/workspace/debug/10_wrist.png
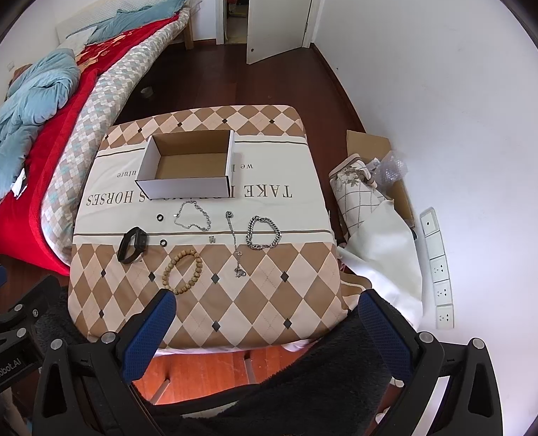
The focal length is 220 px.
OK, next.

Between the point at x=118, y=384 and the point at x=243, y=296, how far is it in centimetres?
The actual distance between the point at x=243, y=296 and the point at x=118, y=384 is close to 32.5 centimetres.
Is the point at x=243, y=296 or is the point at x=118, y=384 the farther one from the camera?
Of the point at x=243, y=296 and the point at x=118, y=384, the more distant from the viewpoint is the point at x=243, y=296.
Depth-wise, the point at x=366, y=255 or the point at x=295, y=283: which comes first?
Between the point at x=366, y=255 and the point at x=295, y=283, the one that comes first in depth is the point at x=295, y=283.
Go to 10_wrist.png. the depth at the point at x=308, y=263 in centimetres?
The camera is separated from the point at x=308, y=263 by 38.6 centimetres.
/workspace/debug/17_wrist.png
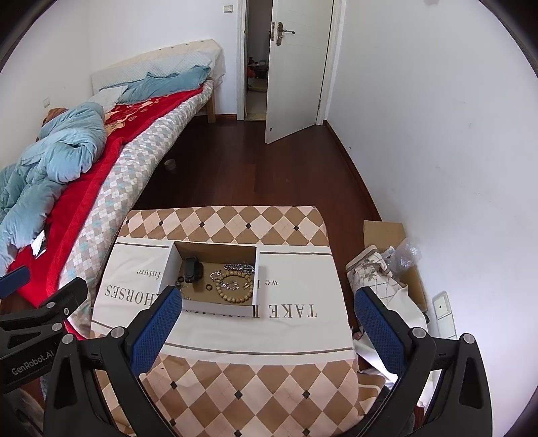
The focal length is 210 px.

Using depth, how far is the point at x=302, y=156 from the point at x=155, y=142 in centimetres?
The estimated distance from the point at x=155, y=142 to the point at x=302, y=156 is 115.1 centimetres.
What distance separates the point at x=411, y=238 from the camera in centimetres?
From where the picture was taken, the point at x=411, y=238 is about 79.5 centimetres away.
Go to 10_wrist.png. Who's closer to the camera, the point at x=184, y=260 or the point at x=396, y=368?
Between the point at x=184, y=260 and the point at x=396, y=368, the one closer to the camera is the point at x=396, y=368.
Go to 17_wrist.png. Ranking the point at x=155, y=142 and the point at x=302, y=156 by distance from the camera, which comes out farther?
Checking the point at x=155, y=142 against the point at x=302, y=156, the farther from the camera turns out to be the point at x=302, y=156.
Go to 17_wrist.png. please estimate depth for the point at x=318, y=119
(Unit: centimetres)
The depth of the point at x=318, y=119 is 201.2 centimetres.
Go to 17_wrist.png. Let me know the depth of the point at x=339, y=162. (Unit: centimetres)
From where the picture was taken, the point at x=339, y=162 is about 159.5 centimetres away.
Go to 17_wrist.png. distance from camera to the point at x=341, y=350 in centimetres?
The point at x=341, y=350 sits 33.8 centimetres from the camera.
